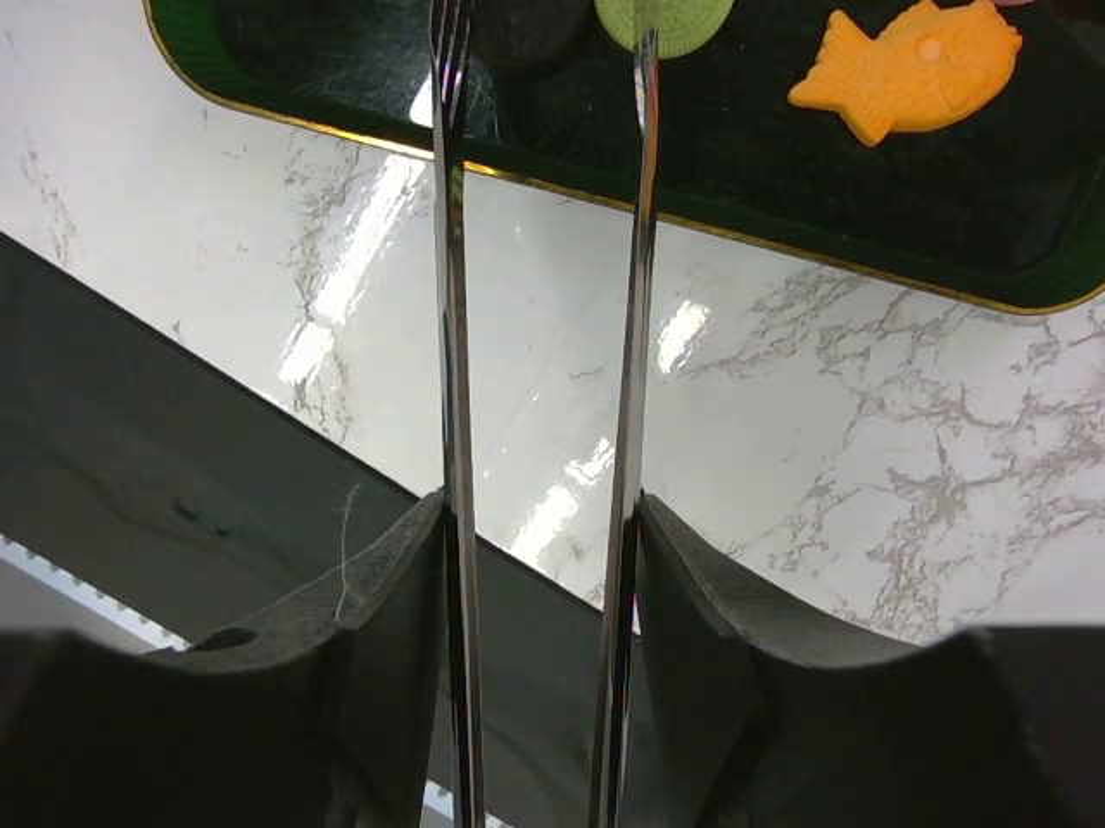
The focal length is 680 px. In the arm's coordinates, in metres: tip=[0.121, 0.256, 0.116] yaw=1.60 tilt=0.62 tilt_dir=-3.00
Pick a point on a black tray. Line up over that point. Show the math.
Black tray: at (979, 211)
Where the gripper would land: (567, 400)
Offset right in the picture ≈ 0.137 m
Offset up in the picture ≈ 0.067 m
Picture right, in the arm's axes = (cos(yaw), sin(yaw)) = (cos(1.60), sin(1.60)) = (-0.029, 1.000)
Picture up, in the arm's axes = (-sin(yaw), cos(yaw)) = (-1.000, -0.029)
Move = offset right * picture right + offset up * picture up = 0.137 * (-0.029, 1.000) + 0.067 * (-1.000, -0.029) = (-0.071, 0.135) m
Goal = tip + move = (0.121, 0.256) + (-0.071, 0.135) = (0.050, 0.391) m
Distance to move = sqrt((-0.071)^2 + 0.135^2) = 0.153 m
Already lined up (within 0.02 m)? 0.153 >= 0.02, so no
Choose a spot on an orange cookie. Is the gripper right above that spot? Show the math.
Orange cookie: at (938, 64)
Where the gripper would land: (567, 400)
Offset right in the picture ≈ 0.110 m
Offset up in the picture ≈ 0.108 m
Picture right, in the arm's axes = (cos(yaw), sin(yaw)) = (cos(1.60), sin(1.60)) = (-0.029, 1.000)
Picture up, in the arm's axes = (-sin(yaw), cos(yaw)) = (-1.000, -0.029)
Move = offset right * picture right + offset up * picture up = 0.110 * (-0.029, 1.000) + 0.108 * (-1.000, -0.029) = (-0.111, 0.107) m
Goal = tip + move = (0.121, 0.256) + (-0.111, 0.107) = (0.010, 0.363) m
Distance to move = sqrt((-0.111)^2 + 0.107^2) = 0.154 m
Lined up (within 0.02 m)? 0.154 >= 0.02, so no
